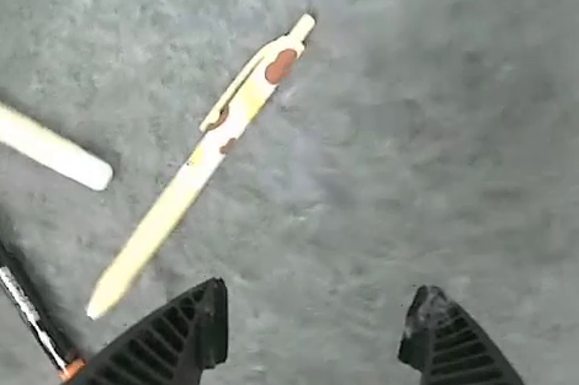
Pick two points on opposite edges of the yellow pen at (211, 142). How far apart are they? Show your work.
Actual size: about 14.8 cm
Edges: (87, 313), (305, 14)
Size in the image = sqrt((305 - 87)^2 + (313 - 14)^2) = 370 px
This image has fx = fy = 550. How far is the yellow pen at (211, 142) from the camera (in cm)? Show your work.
Distance from the camera = focal length * actual size / size in the image = 550 * 14.8 / 370 = 22.0 cm
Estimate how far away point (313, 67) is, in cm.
22.1
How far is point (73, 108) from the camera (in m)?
0.22
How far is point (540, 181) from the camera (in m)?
0.23
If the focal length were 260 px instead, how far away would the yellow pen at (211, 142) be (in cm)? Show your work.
Distance from the camera = focal length * actual size / size in the image = 260 * 14.8 / 370 = 10.4 cm
